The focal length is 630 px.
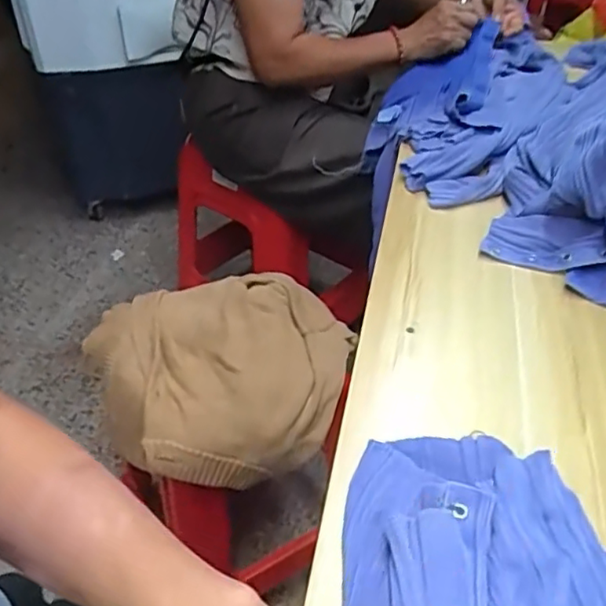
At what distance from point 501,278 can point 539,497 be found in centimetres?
28.8

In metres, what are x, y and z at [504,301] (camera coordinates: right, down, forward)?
(0.211, -0.001, 0.658)

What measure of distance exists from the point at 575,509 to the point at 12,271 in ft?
5.674

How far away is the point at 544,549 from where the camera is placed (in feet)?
1.285

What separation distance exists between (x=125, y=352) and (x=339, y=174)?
43.4cm

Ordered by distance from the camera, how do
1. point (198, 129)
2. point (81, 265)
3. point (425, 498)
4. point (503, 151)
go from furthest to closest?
point (81, 265) > point (198, 129) > point (503, 151) > point (425, 498)

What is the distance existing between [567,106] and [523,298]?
284mm

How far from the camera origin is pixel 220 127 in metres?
1.159

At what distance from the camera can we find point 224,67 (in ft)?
3.482

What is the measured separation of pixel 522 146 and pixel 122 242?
1386mm

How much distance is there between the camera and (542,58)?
1.083 metres

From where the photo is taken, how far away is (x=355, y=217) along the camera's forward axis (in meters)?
1.033

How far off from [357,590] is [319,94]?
87.9cm

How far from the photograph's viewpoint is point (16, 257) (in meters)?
1.811

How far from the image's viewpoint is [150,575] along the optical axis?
13.14 inches

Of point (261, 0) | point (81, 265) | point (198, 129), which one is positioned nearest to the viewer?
point (261, 0)

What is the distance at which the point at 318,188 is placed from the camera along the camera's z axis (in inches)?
41.87

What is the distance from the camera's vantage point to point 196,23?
101.5 cm

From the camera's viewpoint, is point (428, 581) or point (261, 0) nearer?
point (428, 581)

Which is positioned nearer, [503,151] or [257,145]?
[503,151]

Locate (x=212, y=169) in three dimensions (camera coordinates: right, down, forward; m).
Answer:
(-0.177, -0.260, 1.229)

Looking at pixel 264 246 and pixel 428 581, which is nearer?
pixel 428 581

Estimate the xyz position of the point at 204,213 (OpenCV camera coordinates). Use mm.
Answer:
(-270, -244, 1719)
